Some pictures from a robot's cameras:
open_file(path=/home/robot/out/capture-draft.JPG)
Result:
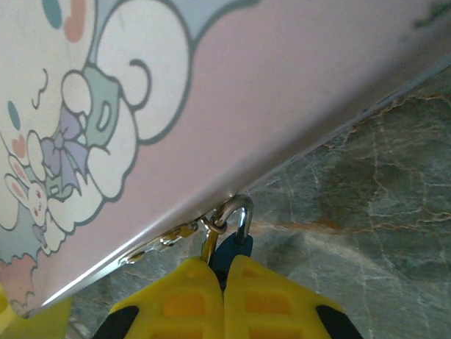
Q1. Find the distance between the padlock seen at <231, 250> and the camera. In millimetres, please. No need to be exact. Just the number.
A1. 94

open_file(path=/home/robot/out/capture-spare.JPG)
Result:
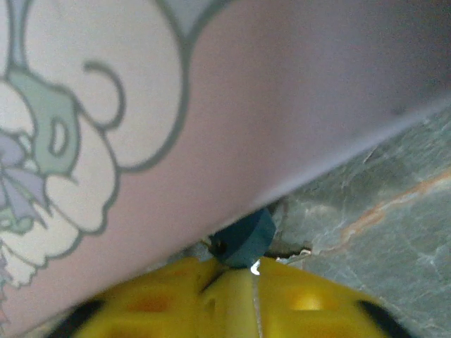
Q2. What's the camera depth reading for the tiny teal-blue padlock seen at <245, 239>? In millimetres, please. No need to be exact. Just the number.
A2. 91

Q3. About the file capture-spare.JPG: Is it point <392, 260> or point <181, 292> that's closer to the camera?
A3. point <181, 292>

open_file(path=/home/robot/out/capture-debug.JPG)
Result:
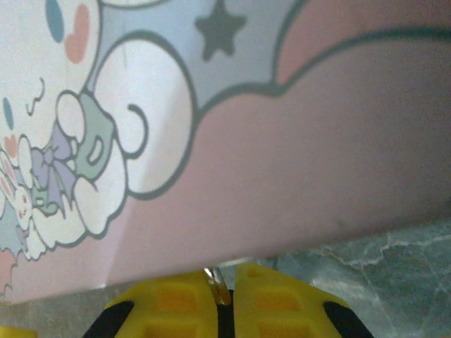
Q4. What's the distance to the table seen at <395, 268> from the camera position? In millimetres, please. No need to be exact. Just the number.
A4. 87

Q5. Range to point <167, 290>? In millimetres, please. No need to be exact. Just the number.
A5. 70

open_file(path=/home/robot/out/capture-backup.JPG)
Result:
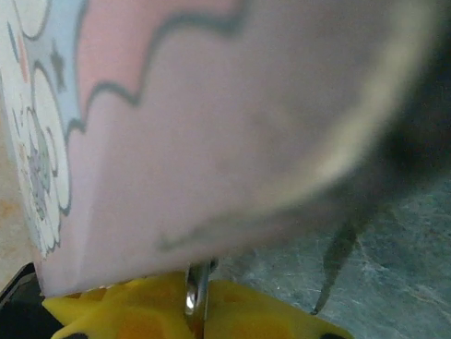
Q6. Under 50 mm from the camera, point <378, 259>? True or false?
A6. False

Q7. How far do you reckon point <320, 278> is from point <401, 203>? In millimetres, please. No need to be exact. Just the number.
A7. 41

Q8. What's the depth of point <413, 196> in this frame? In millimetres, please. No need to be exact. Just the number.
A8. 87

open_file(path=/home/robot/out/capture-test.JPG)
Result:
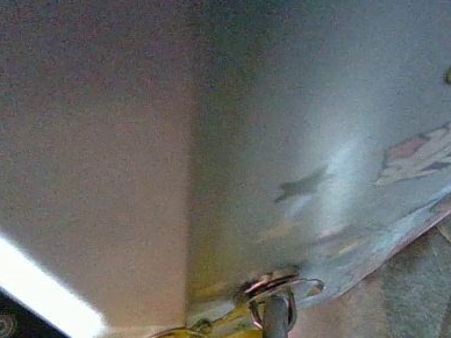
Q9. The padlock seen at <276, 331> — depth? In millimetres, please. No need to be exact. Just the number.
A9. 81

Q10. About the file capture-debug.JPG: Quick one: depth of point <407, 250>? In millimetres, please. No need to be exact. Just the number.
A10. 84

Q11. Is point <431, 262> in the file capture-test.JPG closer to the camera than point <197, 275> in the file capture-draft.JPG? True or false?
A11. False

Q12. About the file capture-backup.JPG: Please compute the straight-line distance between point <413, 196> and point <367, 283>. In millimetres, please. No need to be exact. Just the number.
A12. 31

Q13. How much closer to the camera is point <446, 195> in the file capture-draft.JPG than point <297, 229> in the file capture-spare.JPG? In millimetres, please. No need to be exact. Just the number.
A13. 33

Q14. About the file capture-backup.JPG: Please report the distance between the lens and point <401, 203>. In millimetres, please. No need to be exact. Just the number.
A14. 90

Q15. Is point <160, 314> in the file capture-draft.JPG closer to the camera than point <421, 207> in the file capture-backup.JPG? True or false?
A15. True

